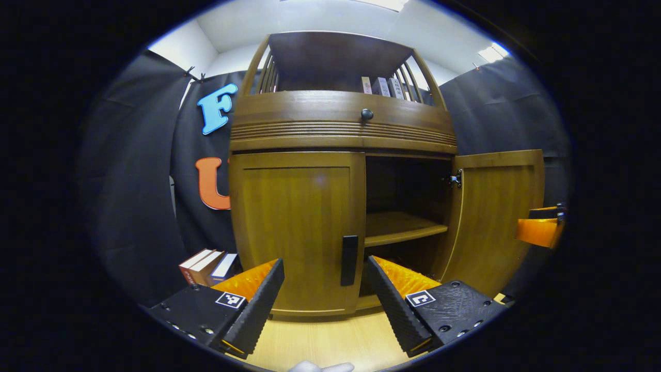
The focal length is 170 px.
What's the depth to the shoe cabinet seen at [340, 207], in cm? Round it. 31 centimetres
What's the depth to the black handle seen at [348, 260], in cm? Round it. 30 centimetres
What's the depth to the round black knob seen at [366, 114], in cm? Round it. 29 centimetres
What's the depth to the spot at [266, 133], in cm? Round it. 28 centimetres
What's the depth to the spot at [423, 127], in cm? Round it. 32 centimetres
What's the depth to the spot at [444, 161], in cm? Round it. 37 centimetres
